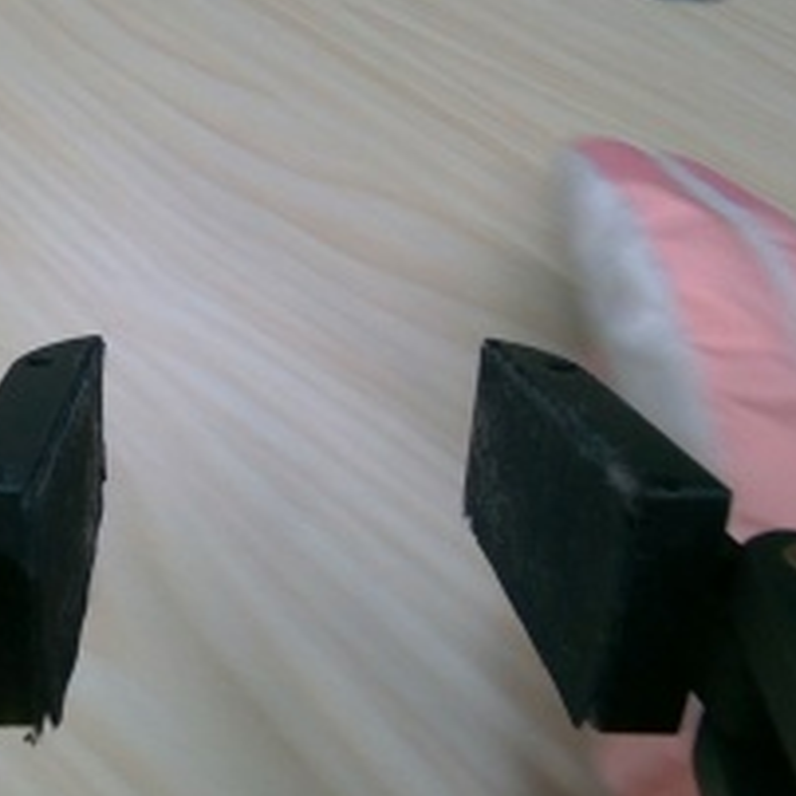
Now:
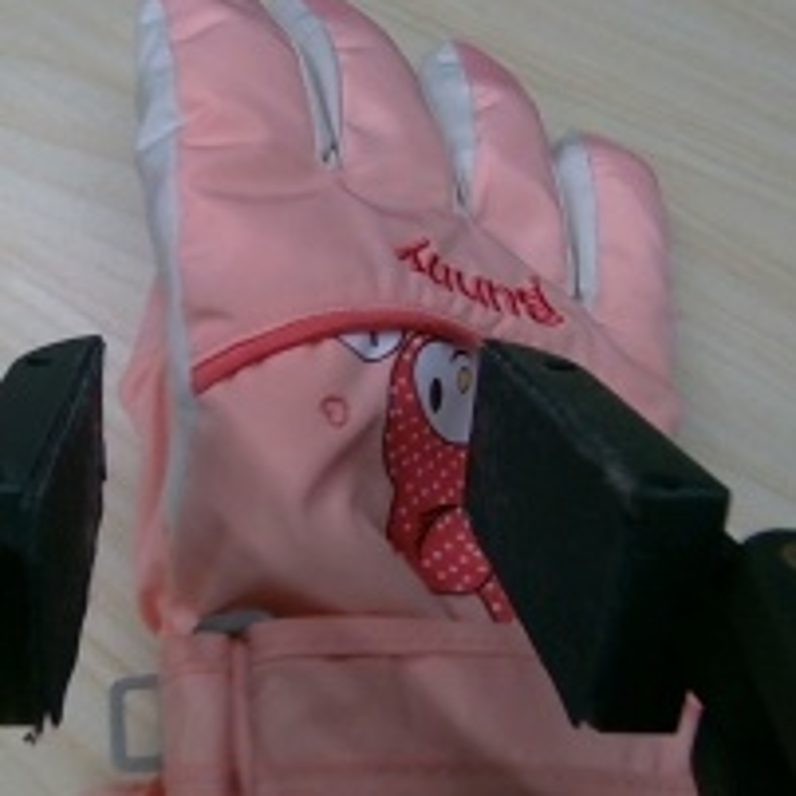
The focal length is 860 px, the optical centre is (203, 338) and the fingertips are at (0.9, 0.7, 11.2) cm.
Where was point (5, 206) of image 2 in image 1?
[368, 340]
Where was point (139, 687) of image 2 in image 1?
out of view
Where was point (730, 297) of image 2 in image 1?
out of view
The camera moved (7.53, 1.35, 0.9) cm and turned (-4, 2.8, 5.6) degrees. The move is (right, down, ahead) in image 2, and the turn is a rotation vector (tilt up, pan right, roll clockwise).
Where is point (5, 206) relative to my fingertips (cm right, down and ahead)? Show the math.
Match in image 1: (368, 340)
Lens distortion: small
Without the rotation = (368, 340) rotated by (4, -2.8, -5.6) degrees = (322, 266)
Shift in x = 322 − 5 = 317 px
Pixels from centre = 322 − 203 = 119 px
Depth = (focal length × move right − pixels from centre × move ahead) ÷ shift = (860 × 7.53 − 119 × 0.9) ÷ 317 = (6475.8 − 107.1) ÷ 317 = 6368.7 ÷ 317 = 20.1 cm
Right of the camera = (x − centre x) × depth ÷ focal length = (5 − 203) × 20.1 ÷ 860 = -4.6 cm
Down from the camera = (y − centre y) × depth ÷ focal length = (206 − 338) × 20.1 ÷ 860 = -3.1 cm
Offset = (right, down, depth) − fingertips = (-4.6, -3.1, 20.1) − (0.9, 0.7, 11.2) = (-5.5, -3.8, 8.9) cm
Between the fingers? no
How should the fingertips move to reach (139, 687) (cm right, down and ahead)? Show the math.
Match in image 1: out of view, so can't triangulate
Depth ≈ 15.3 cm
Right of the camera = (x − centre x) × depth ÷ focal length = (139 − 203) × 15.3 ÷ 860 = -1.1 cm
Down from the camera = (y − centre y) × depth ÷ focal length = (687 − 338) × 15.3 ÷ 860 = 6.2 cm
Offset = (right, down, depth) − fingertips = (-1.1, 6.2, 15.3) − (0.9, 0.7, 11.2) = (-2.0, 5.5, 4.1) cm
Between the fingers? no
